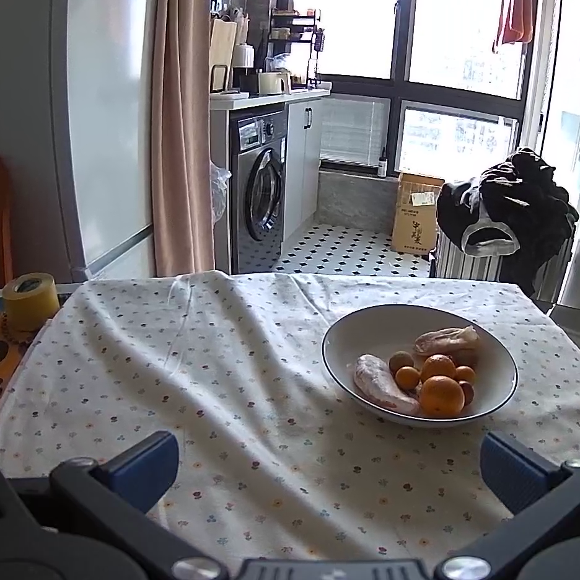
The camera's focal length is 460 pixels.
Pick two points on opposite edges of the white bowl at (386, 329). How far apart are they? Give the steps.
Real size ≈ 20.4 cm
Opposite edges: (322, 347), (516, 385)
Size in pixels = √((516 - 322)² + (385 - 347)²) = 198 px
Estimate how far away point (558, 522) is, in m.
0.069
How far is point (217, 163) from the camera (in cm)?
167.2
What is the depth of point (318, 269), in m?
2.441
